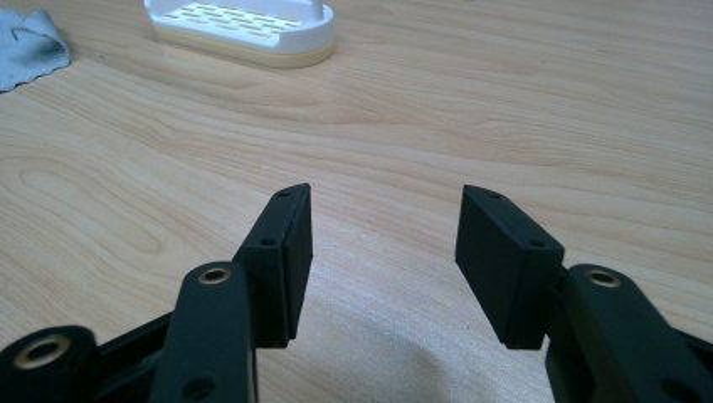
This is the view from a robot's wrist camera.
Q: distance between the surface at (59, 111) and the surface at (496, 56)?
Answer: Roughly 0.301 metres.
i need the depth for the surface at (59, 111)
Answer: 0.229 metres.
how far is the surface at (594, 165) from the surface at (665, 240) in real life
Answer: 0.049 metres
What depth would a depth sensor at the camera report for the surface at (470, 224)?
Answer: Around 0.094 metres.
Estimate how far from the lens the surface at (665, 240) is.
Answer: Close to 0.154 metres.
